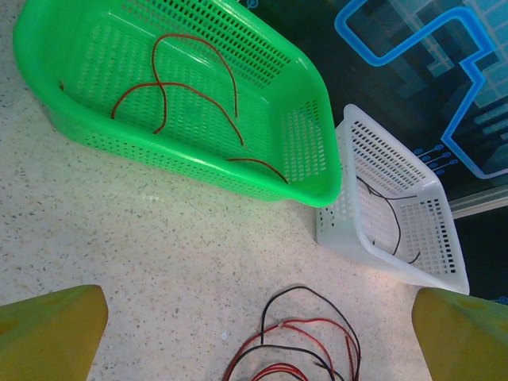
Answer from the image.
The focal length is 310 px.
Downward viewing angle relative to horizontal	45 deg
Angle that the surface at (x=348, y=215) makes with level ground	66 deg
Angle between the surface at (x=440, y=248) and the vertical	14 deg
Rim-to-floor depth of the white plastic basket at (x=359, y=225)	0.099 m
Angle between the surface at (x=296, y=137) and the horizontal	76 deg
